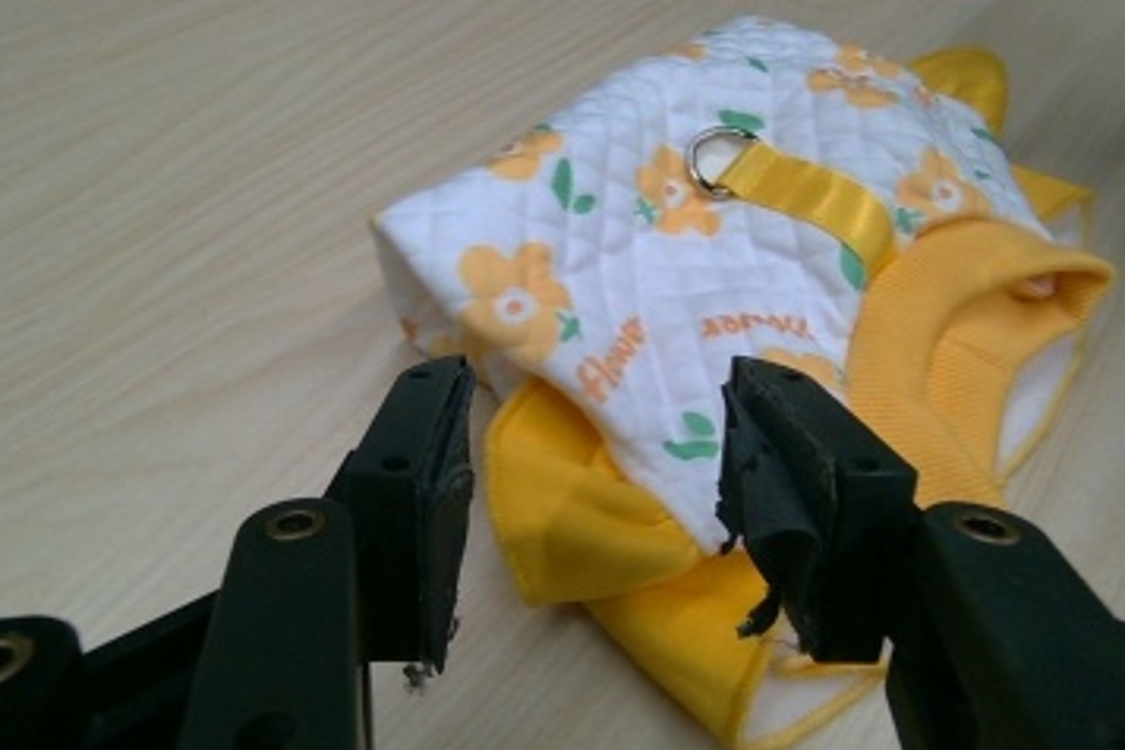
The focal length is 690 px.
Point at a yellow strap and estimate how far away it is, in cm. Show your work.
Position in the image: (779, 181)
Endpoints: (741, 153), (893, 250)
Size in pixels = √((893 - 741)² + (250 - 153)²) = 180 px
Actual size ≈ 4.9 cm
Depth = focal length × actual size / size in pixels = 690 × 4.9 / 180 = 18.8 cm
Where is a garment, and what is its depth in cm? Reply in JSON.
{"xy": [578, 272], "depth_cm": 16.3}
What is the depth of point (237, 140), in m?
0.239
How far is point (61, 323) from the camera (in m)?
0.188
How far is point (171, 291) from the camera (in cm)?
19.7
